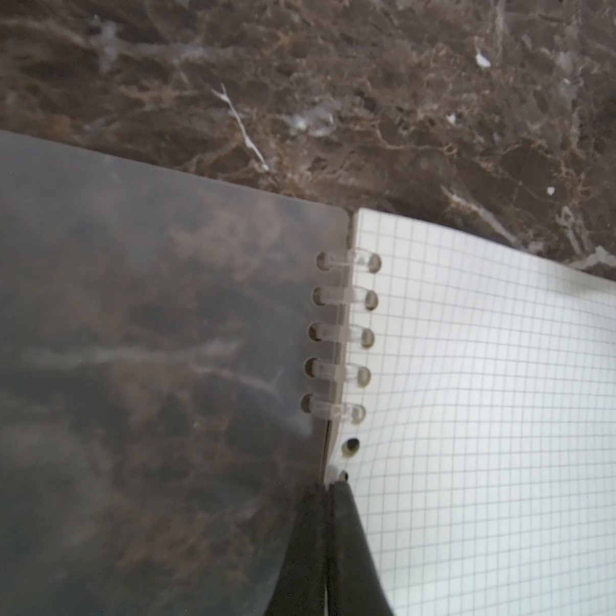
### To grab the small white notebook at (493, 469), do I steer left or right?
Right.

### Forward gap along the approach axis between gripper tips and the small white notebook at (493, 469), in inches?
Approximately 0.8 in.

